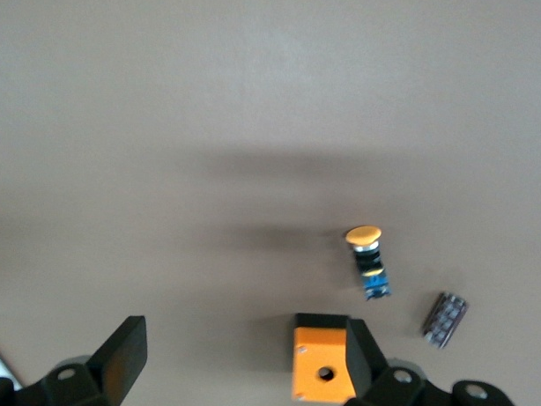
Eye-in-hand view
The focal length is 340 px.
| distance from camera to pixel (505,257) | 40.2 cm. |
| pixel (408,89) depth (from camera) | 36.0 cm. |
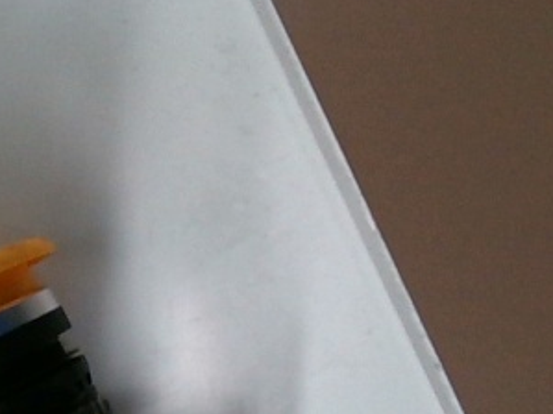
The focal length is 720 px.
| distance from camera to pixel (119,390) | 18.4 cm. |
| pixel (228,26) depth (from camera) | 20.6 cm. |
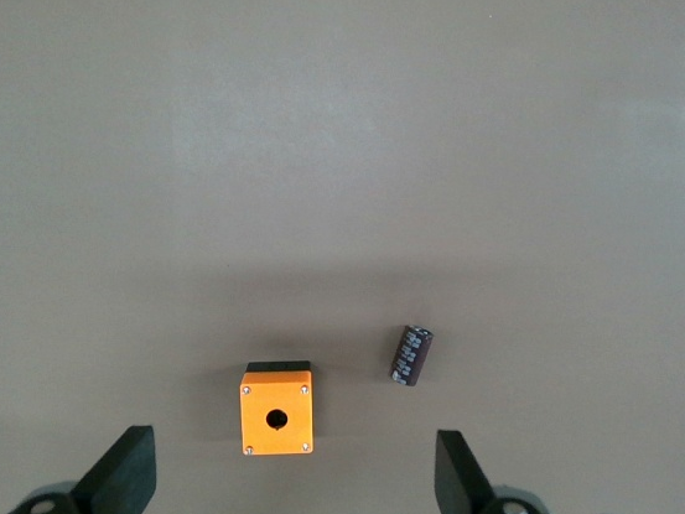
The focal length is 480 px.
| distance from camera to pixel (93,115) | 48.4 cm. |
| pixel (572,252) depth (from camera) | 54.1 cm. |
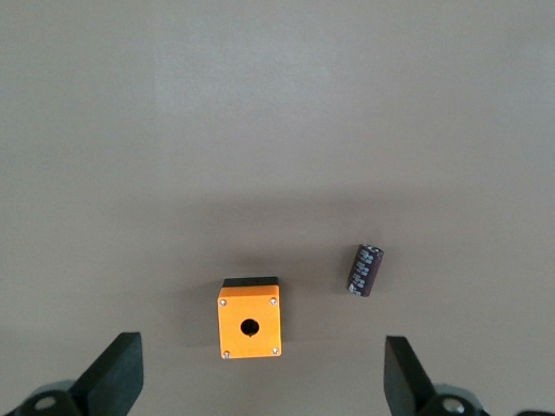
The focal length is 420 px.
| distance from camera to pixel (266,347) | 49.5 cm. |
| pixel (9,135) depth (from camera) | 50.6 cm. |
